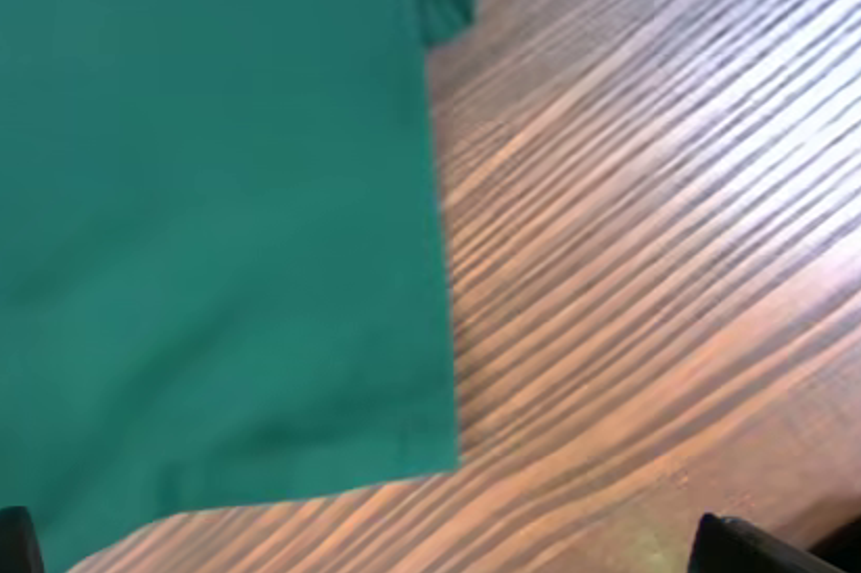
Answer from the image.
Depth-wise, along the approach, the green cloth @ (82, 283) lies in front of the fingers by 12.8 cm.
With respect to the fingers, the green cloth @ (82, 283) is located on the left.
